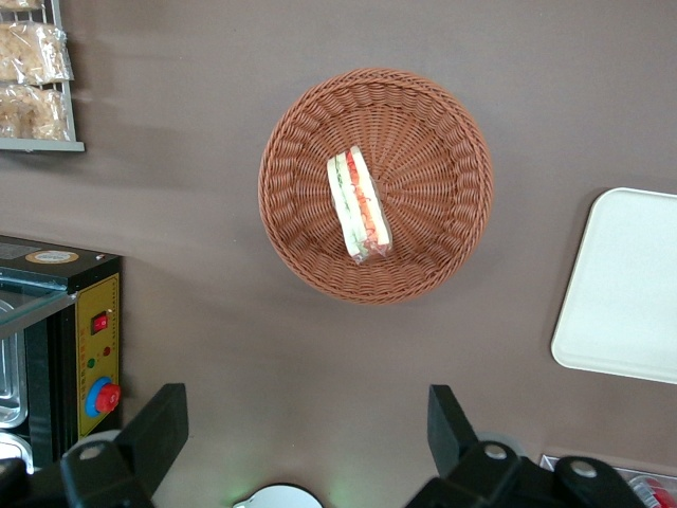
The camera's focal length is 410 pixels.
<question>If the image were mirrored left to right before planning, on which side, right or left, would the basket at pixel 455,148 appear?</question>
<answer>Left.</answer>
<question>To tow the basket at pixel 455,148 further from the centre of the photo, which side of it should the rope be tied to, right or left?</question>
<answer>Right.</answer>
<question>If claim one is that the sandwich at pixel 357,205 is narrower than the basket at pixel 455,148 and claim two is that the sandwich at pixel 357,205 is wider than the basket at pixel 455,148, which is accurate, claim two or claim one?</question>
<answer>Claim one.</answer>
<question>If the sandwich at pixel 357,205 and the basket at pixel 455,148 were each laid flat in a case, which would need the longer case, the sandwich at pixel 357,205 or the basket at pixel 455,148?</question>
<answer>The basket.</answer>
